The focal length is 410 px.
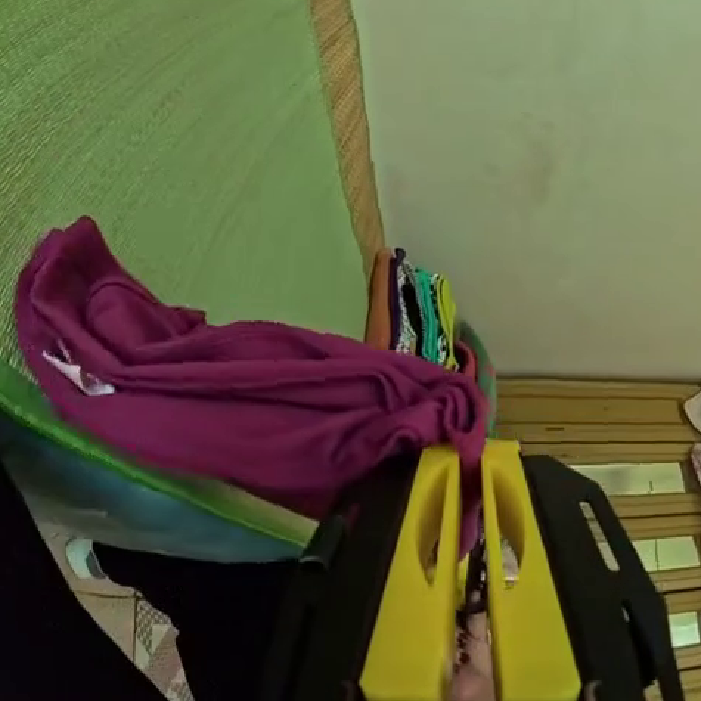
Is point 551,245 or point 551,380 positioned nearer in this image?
point 551,245

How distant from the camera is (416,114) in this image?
1394mm

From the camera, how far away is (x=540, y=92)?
1.20 meters

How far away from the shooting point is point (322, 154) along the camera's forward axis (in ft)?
3.51

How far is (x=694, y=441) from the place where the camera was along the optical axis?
6.722 ft

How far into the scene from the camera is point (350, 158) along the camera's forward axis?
132.2 centimetres

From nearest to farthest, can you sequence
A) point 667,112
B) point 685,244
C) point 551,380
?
point 667,112 < point 685,244 < point 551,380

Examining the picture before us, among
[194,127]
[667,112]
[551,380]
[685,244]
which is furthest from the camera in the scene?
[551,380]

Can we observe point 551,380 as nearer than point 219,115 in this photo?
No

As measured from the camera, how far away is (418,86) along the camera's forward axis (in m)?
1.31

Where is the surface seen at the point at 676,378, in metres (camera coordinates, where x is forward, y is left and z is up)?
(2.362, -2.307, -0.088)

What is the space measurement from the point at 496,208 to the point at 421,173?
0.35m

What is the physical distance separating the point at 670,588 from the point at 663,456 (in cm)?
86.7

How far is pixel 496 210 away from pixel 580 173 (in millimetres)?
383

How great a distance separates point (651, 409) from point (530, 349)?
3.210ft

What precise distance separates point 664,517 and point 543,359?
1.31m

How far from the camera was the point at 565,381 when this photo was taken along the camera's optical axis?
255.7cm

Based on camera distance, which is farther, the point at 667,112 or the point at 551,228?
the point at 551,228

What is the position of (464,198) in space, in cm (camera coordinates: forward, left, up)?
(165.8, -43.4, 64.6)

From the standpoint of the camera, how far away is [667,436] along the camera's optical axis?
6.995 ft

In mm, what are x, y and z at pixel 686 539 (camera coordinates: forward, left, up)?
(1776, -2048, -1095)

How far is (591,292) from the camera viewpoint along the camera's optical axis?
6.305ft

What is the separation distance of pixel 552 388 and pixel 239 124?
8.216 ft
